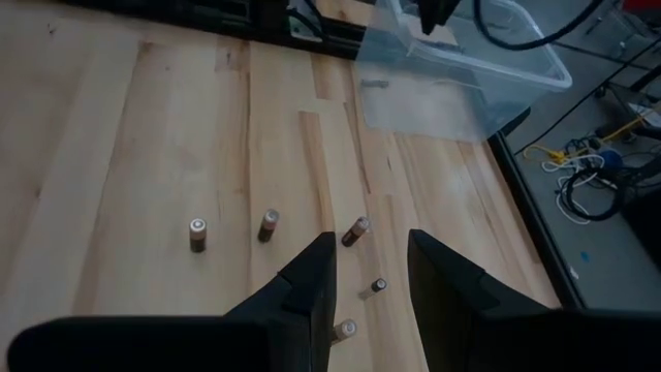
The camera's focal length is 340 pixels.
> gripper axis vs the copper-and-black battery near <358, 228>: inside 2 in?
no
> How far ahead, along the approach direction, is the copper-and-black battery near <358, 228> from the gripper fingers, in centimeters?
about 20.4 cm
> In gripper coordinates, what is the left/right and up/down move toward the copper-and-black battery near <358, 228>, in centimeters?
right by 1.5 cm; down by 10.0 cm
